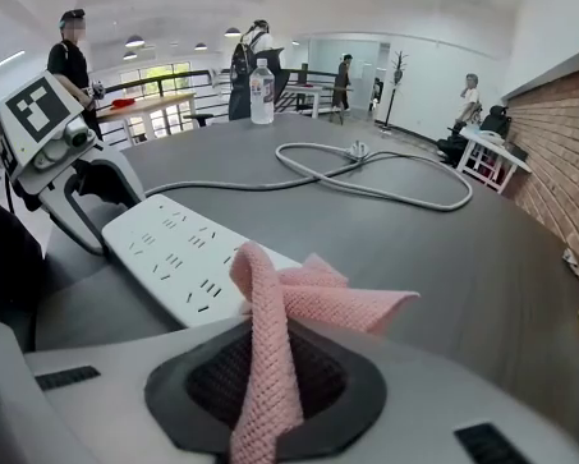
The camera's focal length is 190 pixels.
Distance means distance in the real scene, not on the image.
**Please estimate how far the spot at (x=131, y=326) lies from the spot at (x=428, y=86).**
545.6 cm

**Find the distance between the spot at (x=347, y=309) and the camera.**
11.0 cm

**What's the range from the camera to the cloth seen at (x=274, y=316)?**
8.7 cm

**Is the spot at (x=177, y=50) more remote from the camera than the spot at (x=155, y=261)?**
yes

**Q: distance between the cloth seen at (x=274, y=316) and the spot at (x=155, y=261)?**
11.7 cm

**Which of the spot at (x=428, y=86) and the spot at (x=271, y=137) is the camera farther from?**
the spot at (x=428, y=86)

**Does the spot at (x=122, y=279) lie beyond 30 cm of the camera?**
no

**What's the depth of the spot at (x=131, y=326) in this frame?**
12.1 cm

